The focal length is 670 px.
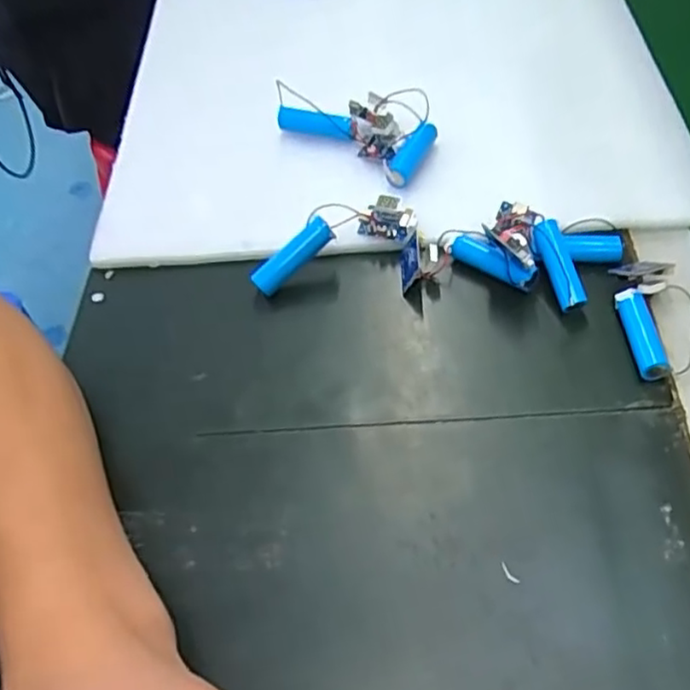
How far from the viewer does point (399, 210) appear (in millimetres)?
392

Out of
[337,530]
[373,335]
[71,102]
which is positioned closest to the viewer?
[337,530]

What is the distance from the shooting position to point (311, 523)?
29.2 cm

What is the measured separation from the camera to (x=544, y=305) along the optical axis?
0.361 m

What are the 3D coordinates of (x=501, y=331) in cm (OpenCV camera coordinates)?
(8.5, -0.6, 35.4)

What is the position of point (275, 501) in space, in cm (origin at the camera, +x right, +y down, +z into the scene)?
(-3.0, 7.1, 30.0)

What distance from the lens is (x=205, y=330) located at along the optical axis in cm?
38.0

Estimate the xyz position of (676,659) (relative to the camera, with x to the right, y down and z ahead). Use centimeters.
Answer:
(12.7, 12.0, 22.9)

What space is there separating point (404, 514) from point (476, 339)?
11.0cm

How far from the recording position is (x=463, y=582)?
0.865ft

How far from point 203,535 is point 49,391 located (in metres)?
0.089

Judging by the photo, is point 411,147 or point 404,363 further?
point 411,147

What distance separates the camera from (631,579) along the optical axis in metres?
0.252

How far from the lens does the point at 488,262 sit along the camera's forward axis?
1.194 feet

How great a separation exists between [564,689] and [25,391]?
0.809 feet

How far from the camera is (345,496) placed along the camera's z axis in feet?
0.975

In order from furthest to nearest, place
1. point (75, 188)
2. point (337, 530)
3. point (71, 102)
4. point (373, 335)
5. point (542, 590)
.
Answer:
point (75, 188) → point (71, 102) → point (373, 335) → point (337, 530) → point (542, 590)

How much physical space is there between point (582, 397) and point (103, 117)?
94.8 cm

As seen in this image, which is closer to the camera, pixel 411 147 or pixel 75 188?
pixel 411 147

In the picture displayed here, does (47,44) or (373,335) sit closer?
(373,335)

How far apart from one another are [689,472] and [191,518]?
0.223 metres

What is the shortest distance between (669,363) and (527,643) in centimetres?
15.9

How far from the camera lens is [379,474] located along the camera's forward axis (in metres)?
0.301
